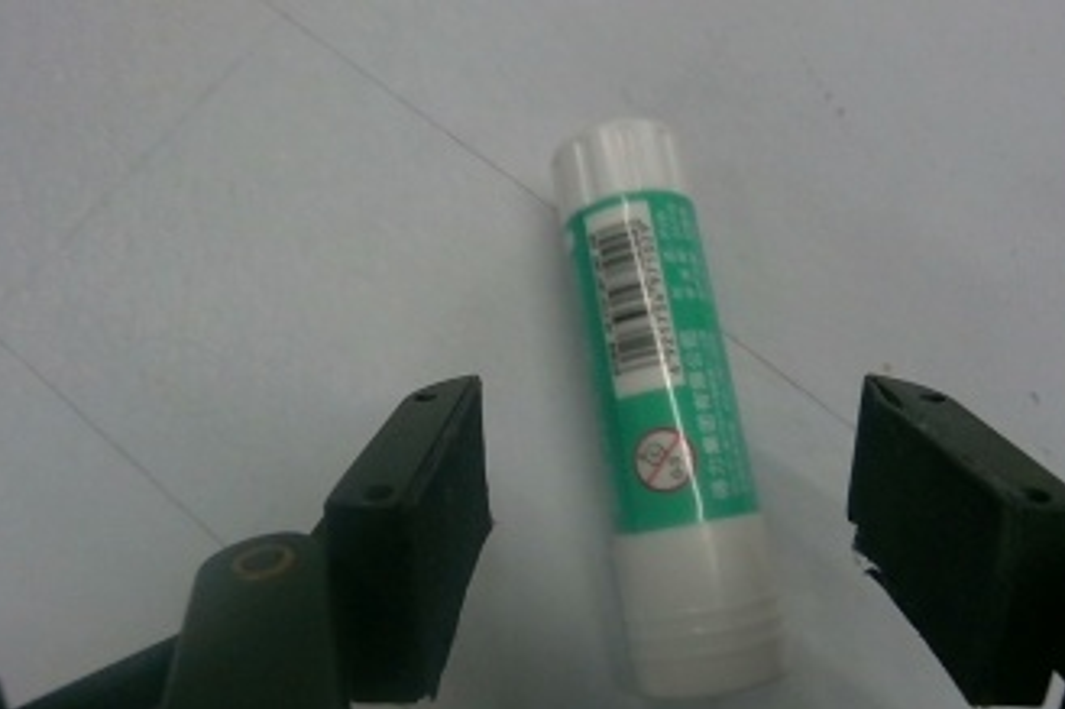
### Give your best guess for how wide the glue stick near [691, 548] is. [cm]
~2.2 cm

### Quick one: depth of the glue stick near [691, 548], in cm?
~11.4 cm

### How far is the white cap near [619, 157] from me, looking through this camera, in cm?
~12.4 cm

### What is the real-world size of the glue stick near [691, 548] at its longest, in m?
~0.099 m

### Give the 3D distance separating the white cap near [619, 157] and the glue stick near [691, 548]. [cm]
~6.8 cm

